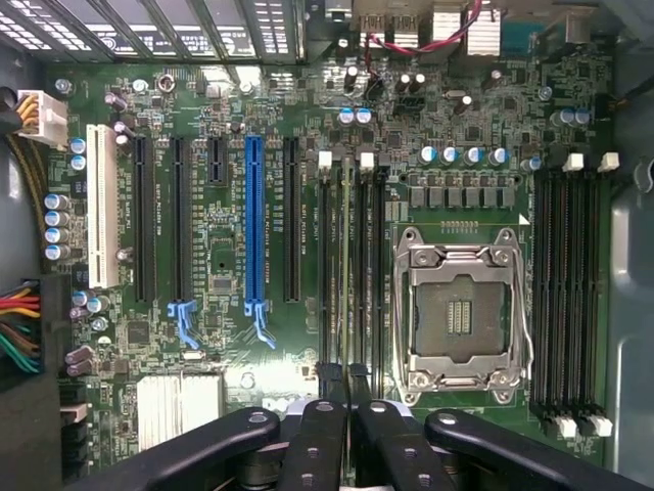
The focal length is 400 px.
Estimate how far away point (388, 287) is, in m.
0.231
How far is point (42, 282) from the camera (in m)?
0.203
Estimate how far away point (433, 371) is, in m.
0.230
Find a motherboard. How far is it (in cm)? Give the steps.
Position in the image: (269, 230)
Edge pixels: (52, 260), (607, 254)
Apparent size = sqrt((607 - 52)^2 + (260 - 254)^2) = 555 px
Real size ≈ 32.0 cm
Depth = focal length * real size / apparent size = 400 * 32.0 / 555 = 23.1 cm
